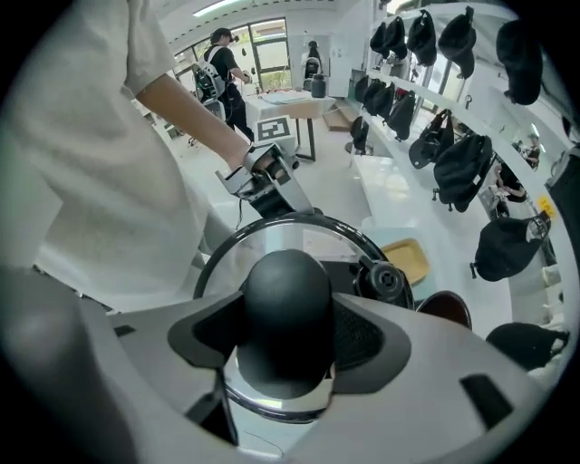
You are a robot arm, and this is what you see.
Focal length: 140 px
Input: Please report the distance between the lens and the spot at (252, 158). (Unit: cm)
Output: 19.1
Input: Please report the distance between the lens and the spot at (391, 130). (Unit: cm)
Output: 61.9
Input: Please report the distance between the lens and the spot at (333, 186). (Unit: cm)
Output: 139.0
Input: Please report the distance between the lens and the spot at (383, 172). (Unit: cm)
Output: 116.0
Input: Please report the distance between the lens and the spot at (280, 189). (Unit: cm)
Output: 19.5
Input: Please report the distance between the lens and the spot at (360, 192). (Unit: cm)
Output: 131.4
